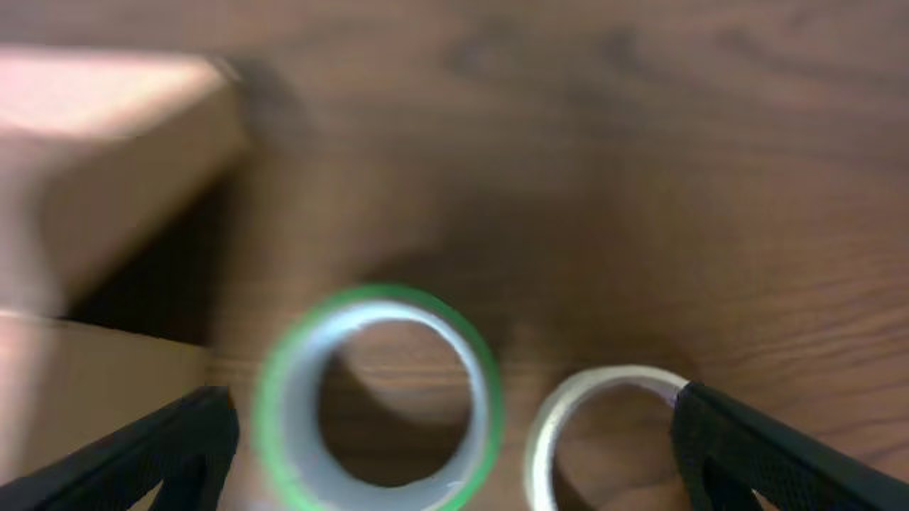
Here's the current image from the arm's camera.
Input: Along the direction of approach, how far does the green roll seen at (379, 398) lie ahead of the tips?
Options: 0.09 m | 0.07 m
Output: 0.09 m
Input: I need the distance from the fingertips to the white roll seen at (604, 432).
Options: 0.14 m | 0.23 m
Output: 0.14 m
Input: Before grasping the green roll seen at (379, 398), does the gripper need to go left?
Options: No | Yes
Output: Yes
